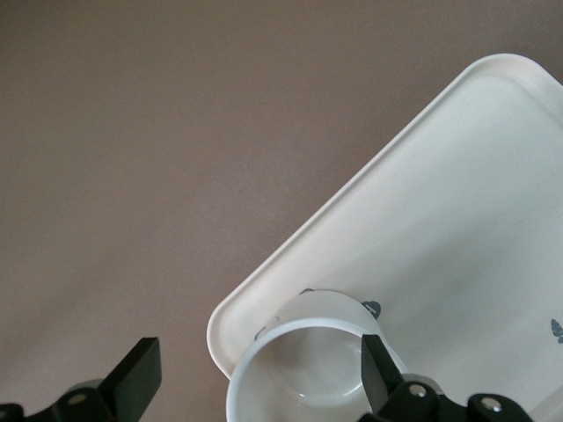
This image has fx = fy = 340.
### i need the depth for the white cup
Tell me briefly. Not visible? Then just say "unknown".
Looking through the camera, the white cup is about 24.8 cm away.

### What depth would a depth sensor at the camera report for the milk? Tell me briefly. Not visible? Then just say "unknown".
unknown

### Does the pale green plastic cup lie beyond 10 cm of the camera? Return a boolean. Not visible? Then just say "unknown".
unknown

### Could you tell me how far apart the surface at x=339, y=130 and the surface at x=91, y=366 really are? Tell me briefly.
As the crow flies, the surface at x=339, y=130 to the surface at x=91, y=366 is 27.3 cm.

